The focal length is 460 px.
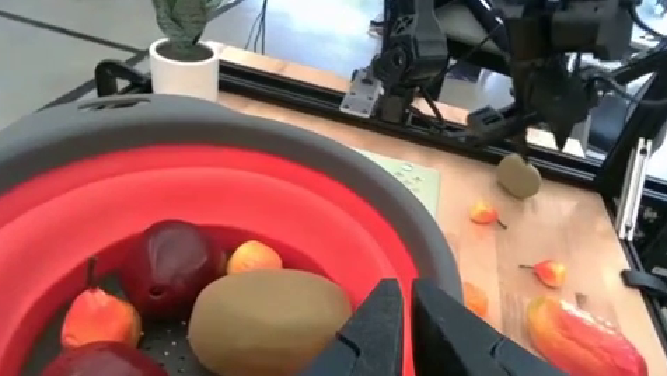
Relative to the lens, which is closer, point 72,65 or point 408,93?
point 408,93

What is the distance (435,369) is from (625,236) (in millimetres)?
668

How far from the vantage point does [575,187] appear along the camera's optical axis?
27.85 inches

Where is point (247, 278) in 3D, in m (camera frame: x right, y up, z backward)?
(-0.036, -0.039, -0.194)

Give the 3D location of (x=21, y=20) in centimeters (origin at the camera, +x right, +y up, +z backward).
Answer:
(-186.1, 99.8, -287.6)

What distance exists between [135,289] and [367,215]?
4.41 inches

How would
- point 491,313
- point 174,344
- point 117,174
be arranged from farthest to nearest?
point 491,313
point 117,174
point 174,344

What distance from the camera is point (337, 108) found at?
0.748 m

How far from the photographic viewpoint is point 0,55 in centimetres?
250.2

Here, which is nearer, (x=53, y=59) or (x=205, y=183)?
(x=205, y=183)

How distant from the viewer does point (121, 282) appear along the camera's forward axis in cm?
21.7

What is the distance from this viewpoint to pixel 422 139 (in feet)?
2.381

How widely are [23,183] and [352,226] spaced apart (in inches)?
5.69

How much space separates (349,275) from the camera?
222 millimetres

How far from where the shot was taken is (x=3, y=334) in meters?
0.180

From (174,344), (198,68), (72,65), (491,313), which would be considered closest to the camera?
(174,344)

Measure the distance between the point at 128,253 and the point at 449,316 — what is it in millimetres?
181

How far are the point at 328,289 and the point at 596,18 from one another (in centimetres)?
41.5

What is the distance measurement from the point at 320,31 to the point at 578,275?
320.5 cm

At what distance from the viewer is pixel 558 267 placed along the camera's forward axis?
1.655 ft

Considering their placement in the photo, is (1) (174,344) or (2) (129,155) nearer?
(1) (174,344)

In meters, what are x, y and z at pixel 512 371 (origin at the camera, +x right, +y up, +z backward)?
(0.025, -0.025, -0.060)

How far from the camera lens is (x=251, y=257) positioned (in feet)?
0.766
